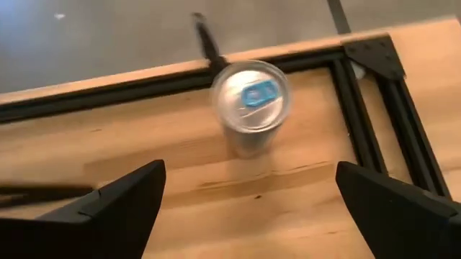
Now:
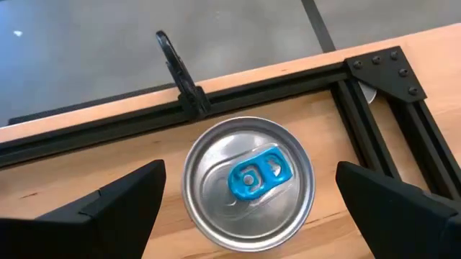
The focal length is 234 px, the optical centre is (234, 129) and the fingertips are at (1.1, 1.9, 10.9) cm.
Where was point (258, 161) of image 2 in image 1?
[259, 86]
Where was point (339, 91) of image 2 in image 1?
[335, 68]
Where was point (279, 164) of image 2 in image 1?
[271, 89]
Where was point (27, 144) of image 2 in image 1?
[85, 95]
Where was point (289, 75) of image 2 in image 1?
[295, 52]
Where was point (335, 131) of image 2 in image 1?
[329, 100]
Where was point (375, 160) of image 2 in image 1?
[358, 123]
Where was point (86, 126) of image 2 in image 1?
[134, 83]
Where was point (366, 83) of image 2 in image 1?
[357, 62]
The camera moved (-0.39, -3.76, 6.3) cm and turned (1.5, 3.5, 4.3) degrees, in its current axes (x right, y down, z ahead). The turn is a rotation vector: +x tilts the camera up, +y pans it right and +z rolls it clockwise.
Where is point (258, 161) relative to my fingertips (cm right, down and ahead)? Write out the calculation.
Match in image 1: (259, 86)
Lens distortion: small
Corrected for the turn = (259, 86) rotated by (-1.5, -3.5, -4.3) degrees = (242, 91)
Disparity in y = 91 - 161 = -70 px
Pixels from centre = 91 - 129 = -38 px
Depth = (focal length * move down - pixels from centre * move ahead) / disparity = (234 * (-3.76) - (-38) * 6.3) / (-70) = (-879.84 - (-239.4)) / (-70) = -640.44 / (-70) = 9.1 cm
Right of the camera = (x - centre x) * depth / focal length = (258 - 234) * 9.1 / 234 = 0.9 cm
Down from the camera = (y - centre y) * depth / focal length = (161 - 129) * 9.1 / 234 = 1.2 cm
Offset = (right, down, depth) - fingertips = (0.9, 1.2, 9.1) - (1.1, 1.9, 10.9) = (-0.2, -0.7, -1.8) cm
Between the fingers? maybe
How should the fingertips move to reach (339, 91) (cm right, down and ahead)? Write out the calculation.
Match in image 1: (335, 68)
Lens distortion: small
Corrected for the turn = (335, 68) rotated by (-1.5, -3.5, -4.3) degrees = (313, 69)
Disparity in x = 313 - 339 = -26 px
Pixels from centre = 313 - 234 = 79 px
Depth = (focal length * move right - pixels from centre * move ahead) / disparity = (234 * (-0.39) - 79 * 6.3) / (-26) = (-91.26 - 497.7) / (-26) = -588.96 / (-26) = 22.7 cm
Right of the camera = (x - centre x) * depth / focal length = (339 - 234) * 22.7 / 234 = 10.2 cm
Down from the camera = (y - centre y) * depth / focal length = (91 - 129) * 22.7 / 234 = -3.7 cm
Offset = (right, down, depth) - fingertips = (10.2, -3.7, 22.7) - (1.1, 1.9, 10.9) = (9.1, -5.6, 11.8) cm
Between the fingers? no
